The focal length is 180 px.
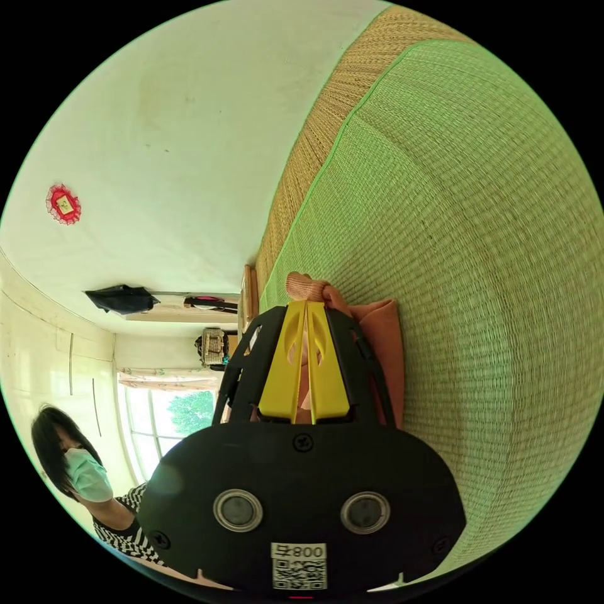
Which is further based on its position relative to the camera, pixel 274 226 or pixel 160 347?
pixel 160 347

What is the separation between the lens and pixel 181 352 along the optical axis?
8.782ft

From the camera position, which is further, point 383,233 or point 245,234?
point 245,234

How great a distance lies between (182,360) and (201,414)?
3.651 ft

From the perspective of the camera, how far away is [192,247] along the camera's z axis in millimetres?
777

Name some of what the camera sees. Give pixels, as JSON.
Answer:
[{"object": "dark cloth", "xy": [120, 300]}, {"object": "window", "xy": [170, 421]}]

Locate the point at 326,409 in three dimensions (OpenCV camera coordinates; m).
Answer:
(0.008, 0.040, 0.060)

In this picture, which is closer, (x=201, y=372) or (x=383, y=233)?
(x=383, y=233)

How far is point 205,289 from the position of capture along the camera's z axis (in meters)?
1.237

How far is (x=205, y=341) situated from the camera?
2.250 metres

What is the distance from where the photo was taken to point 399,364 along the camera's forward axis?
0.416 ft

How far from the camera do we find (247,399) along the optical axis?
0.200 feet

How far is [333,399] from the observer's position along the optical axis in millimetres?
63

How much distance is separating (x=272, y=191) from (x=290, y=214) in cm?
24.7

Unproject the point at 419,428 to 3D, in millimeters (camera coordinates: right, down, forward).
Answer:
(95, 101, 106)

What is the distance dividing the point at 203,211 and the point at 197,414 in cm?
359.4

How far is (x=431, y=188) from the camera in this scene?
0.095 meters

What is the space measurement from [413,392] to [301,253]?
1.043ft
